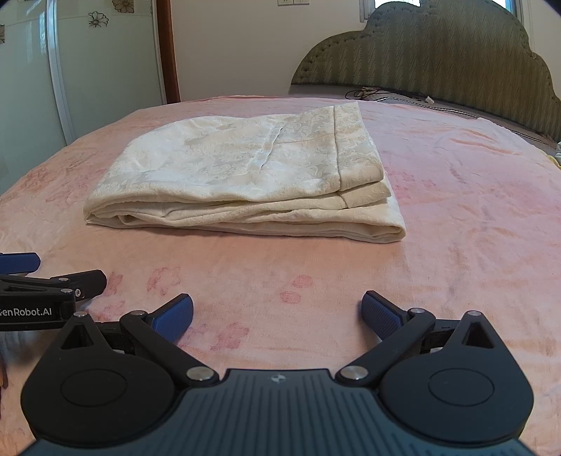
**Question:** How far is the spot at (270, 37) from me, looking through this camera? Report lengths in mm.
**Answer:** Somewhere near 1203 millimeters.

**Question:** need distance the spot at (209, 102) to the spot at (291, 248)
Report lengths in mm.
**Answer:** roughly 702 millimeters

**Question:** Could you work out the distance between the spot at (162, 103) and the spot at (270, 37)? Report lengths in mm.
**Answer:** About 813 millimeters apart.

